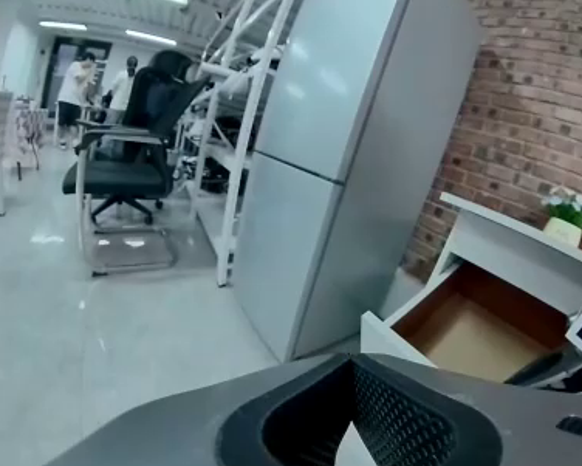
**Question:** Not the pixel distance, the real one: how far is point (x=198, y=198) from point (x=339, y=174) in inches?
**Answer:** about 61.5 inches

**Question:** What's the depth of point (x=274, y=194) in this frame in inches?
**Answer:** about 30.6 inches

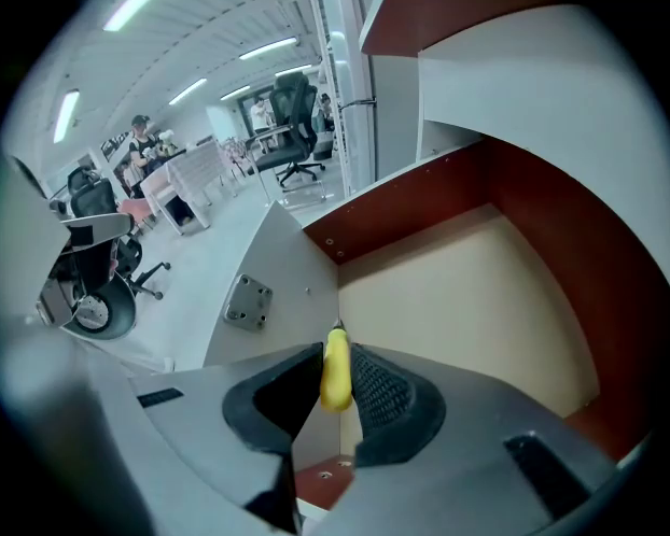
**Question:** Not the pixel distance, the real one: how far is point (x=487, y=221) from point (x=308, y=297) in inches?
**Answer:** about 10.3 inches

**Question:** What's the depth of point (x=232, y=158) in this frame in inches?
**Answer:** about 84.1 inches

